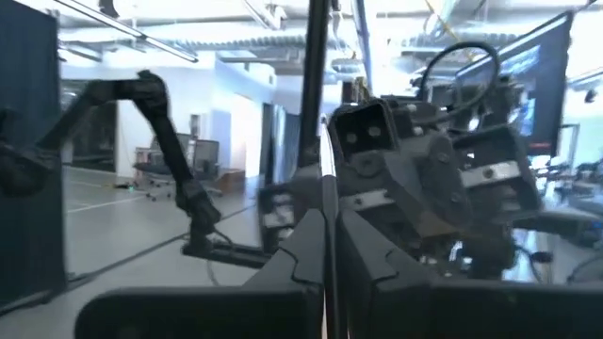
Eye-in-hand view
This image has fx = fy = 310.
whether the point at (42,205) is farther from the viewer than the thin brush @ (330,198)
[A] Yes [B] No
-> [A] Yes
Am I right that the point at (407,40) is closer to the camera than the point at (508,26), or not?
[A] Yes [B] No
-> [B] No
At what distance from the camera does the point at (211,20) appear?
[A] 32 ft [B] 15 ft
-> [B] 15 ft
How much distance lies between the thin brush @ (330,198) and the point at (234,20), point to point?
[A] 34 ft [B] 17 ft
-> [B] 17 ft
Is the point at (196,210) more in the foreground than the point at (234,20)?
[A] No [B] Yes
-> [B] Yes
Estimate the camera's range to the point at (187,175). A rough figure will do.
-> 2 ft
Between the point at (508,26) and the point at (187,175), what's the distance?
[A] 15 ft [B] 25 ft [C] 9 ft
-> [A] 15 ft
